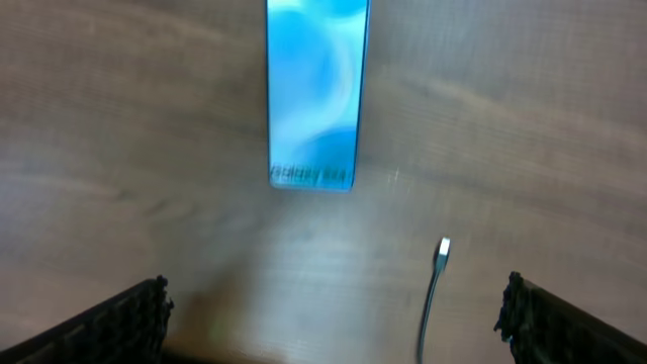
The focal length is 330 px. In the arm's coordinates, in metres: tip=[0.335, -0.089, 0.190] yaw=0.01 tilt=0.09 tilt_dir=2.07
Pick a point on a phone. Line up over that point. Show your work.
Phone: at (315, 92)
Spot straight below the gripper: (333, 140)
Error right in the image ~ -0.015 m
Error up in the image ~ 0.038 m
Image right, in the arm's axes = (cos(yaw), sin(yaw)) = (cos(0.01), sin(0.01)) = (1.000, 0.010)
Image up, in the arm's axes = (-sin(yaw), cos(yaw)) = (-0.010, 1.000)
Move = error right * image right + error up * image up = -0.015 * (1.000, 0.010) + 0.038 * (-0.010, 1.000) = (-0.015, 0.038) m
Goal = tip + move = (0.335, -0.089) + (-0.015, 0.038) = (0.320, -0.051) m
Length of the move = sqrt((-0.015)**2 + 0.038**2) = 0.041 m
Lined up already (within 0.02 m)? 0.041 >= 0.02, so no
